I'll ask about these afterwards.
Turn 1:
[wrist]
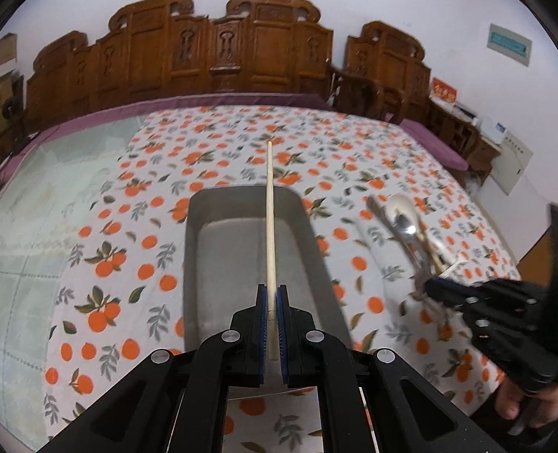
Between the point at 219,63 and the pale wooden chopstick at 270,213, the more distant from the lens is the point at 219,63.
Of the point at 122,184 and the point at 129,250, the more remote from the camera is the point at 122,184.
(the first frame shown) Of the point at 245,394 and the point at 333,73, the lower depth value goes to the point at 245,394.
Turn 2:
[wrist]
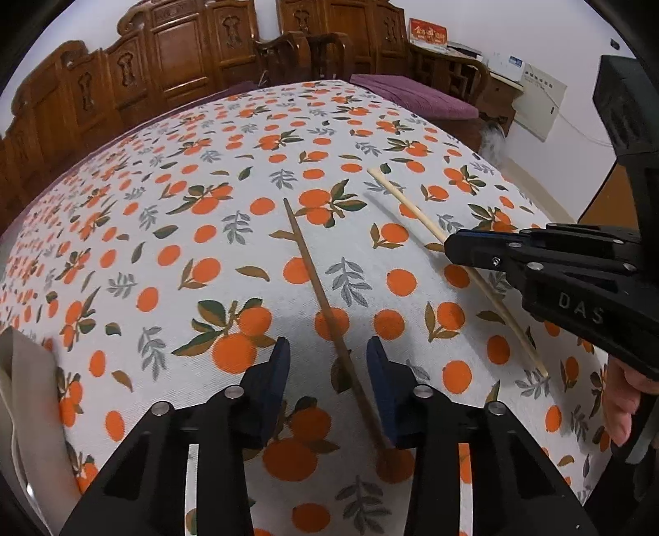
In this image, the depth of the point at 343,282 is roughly 16.2 centimeters.
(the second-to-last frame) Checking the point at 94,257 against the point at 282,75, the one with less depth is the point at 94,257.
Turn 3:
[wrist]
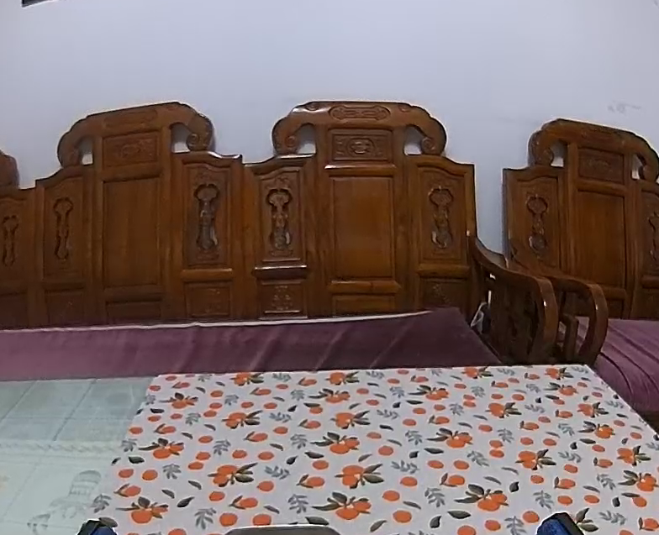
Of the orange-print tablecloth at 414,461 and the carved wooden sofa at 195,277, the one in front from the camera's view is the orange-print tablecloth.
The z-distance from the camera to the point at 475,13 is 149.6 centimeters.
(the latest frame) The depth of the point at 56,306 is 151.4 centimeters.
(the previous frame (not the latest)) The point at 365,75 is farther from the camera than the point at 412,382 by 80.0 centimeters.
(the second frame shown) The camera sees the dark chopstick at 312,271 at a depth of 16.6 centimeters.
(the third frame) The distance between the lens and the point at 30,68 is 147.7 centimeters.
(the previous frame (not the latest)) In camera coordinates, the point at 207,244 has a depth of 17.7 centimeters.
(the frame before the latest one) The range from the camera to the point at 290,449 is 10.7 centimeters.
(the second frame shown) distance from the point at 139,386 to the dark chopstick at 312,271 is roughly 14.0 centimeters
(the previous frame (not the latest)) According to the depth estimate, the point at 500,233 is 11.9 centimeters from the camera.
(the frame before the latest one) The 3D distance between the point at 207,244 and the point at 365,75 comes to 119.5 centimeters.
